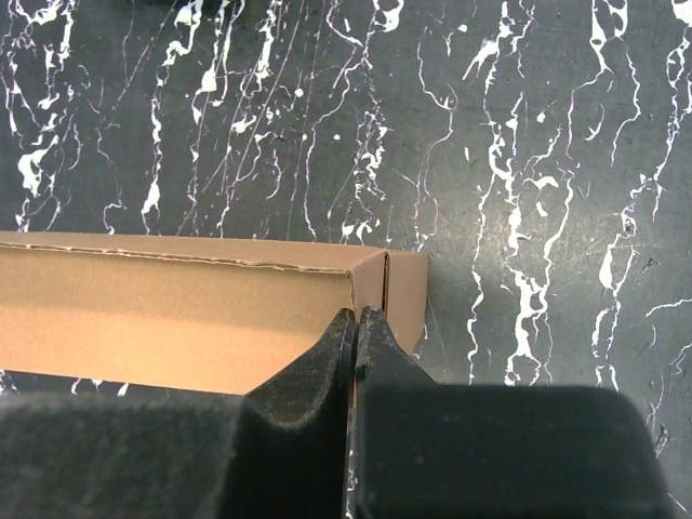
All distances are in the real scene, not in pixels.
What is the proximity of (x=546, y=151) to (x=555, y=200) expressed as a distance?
0.120 feet

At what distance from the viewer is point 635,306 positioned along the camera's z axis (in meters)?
0.319

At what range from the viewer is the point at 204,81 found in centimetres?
40.2

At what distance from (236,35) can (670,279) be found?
15.20 inches

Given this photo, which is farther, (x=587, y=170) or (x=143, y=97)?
(x=143, y=97)

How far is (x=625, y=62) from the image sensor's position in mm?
321

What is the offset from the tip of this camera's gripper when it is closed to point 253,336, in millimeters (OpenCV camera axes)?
(-40, 11, 38)

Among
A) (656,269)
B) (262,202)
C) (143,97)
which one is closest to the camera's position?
(656,269)

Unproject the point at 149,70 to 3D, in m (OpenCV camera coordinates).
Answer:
(-0.167, -0.161, 0.414)

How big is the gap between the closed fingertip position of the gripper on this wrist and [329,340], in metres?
0.037

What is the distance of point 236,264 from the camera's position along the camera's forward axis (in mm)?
181

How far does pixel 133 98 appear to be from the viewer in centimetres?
41.8

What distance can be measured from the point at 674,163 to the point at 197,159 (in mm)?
367

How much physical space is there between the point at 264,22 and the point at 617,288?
34.5 centimetres

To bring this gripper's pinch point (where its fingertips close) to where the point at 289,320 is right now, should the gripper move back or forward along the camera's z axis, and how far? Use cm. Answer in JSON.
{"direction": "forward", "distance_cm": 3.3}

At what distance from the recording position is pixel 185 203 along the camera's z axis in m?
0.406

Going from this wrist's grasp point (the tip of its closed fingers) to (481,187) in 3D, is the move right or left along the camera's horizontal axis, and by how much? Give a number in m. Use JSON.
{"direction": "right", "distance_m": 0.098}

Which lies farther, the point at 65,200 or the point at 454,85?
the point at 65,200

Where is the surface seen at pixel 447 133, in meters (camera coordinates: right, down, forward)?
(0.077, -0.096, 0.352)

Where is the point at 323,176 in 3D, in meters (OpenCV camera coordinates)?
(-0.017, -0.066, 0.376)

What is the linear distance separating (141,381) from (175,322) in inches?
1.25

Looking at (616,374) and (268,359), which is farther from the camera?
(616,374)

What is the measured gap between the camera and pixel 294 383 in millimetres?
87

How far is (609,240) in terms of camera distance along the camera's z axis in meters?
0.323

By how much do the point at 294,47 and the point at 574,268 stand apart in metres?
0.279

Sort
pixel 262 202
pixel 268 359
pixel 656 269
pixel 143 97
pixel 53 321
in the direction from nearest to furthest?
pixel 268 359, pixel 53 321, pixel 656 269, pixel 262 202, pixel 143 97

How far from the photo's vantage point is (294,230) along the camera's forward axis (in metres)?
0.383
